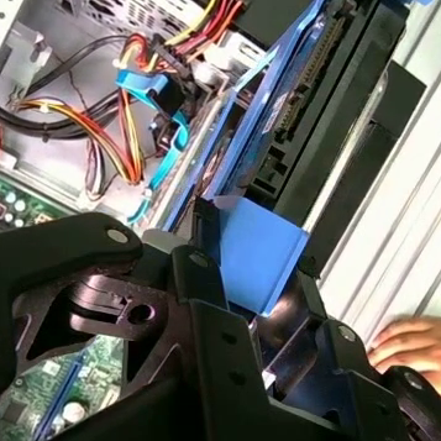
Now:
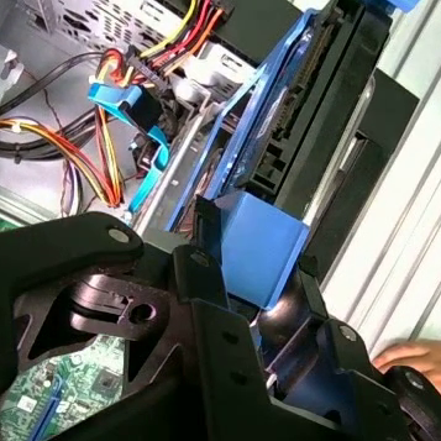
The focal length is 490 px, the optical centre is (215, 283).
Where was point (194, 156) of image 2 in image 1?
[210, 135]
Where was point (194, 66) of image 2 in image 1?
[213, 51]
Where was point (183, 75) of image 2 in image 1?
[202, 60]
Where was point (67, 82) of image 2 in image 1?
[91, 63]
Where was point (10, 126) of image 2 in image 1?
[38, 106]
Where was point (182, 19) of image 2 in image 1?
[204, 9]
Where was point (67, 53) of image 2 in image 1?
[91, 36]
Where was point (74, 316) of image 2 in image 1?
on the gripper
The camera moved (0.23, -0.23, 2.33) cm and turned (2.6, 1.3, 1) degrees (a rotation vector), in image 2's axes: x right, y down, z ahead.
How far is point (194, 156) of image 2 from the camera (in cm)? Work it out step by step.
Same point in image 1: (210, 135)
Lens distortion: small
Without the rotation = (210, 135) rotated by (-2.6, -1.3, -1) degrees = (197, 159)
Disparity in x = 197 - 194 = 3 px, too small to triangulate
Estimated depth ≈ 28.2 cm
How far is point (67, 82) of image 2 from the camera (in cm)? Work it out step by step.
Same point in image 1: (91, 63)
Lens distortion: small
Without the rotation = (91, 63) rotated by (-2.6, -1.3, -1) degrees = (78, 90)
Disparity in x = 78 - 67 = 11 px
Pixels from centre = 78 - 215 = -137 px
Depth = (focal length · move right - pixels from centre · move ahead) / disparity = (490 · 0.23 - (-137) · 2.33) / 11 = (112.7 - (-319.21)) / 11 = 431.91 / 11 = 39.3 cm
